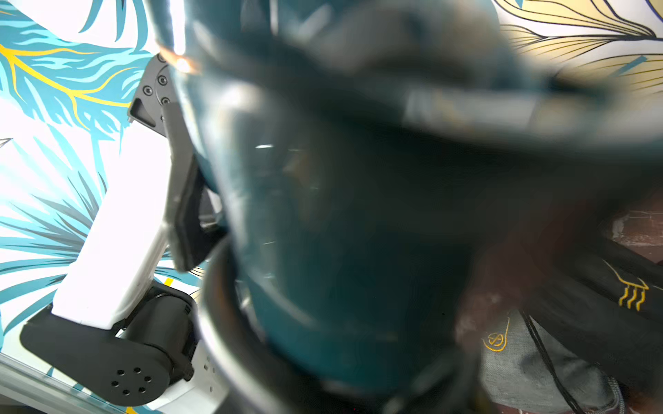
shallower of pixel (85,137) and pixel (147,309)	pixel (147,309)
closer to viewer pixel (132,140) vs pixel (561,315)	pixel (132,140)
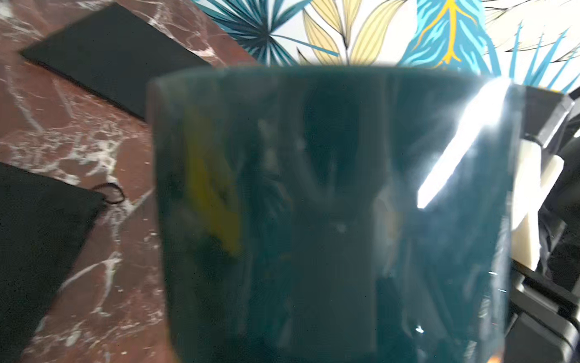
shallower of pixel (558,103) and pixel (113,173)	pixel (558,103)
closer to viewer pixel (208,53) vs pixel (111,109)	pixel (111,109)
